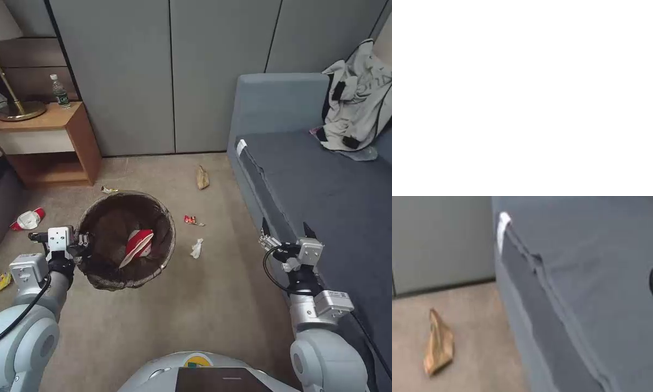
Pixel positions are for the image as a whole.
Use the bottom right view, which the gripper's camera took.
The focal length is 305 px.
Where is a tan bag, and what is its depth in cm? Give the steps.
Pixel: (439, 343)
Edge pixels: (427, 341), (454, 345)
Apparent size = sqrt((454 - 427)^2 + (345 - 341)^2) = 27 px
Actual size: about 8.3 cm
Distance from the camera = focal length * actual size / apparent size = 305 * 8.3 / 27 = 93.8 cm
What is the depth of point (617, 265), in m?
0.538
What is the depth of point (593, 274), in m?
0.516
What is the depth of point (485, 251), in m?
1.193
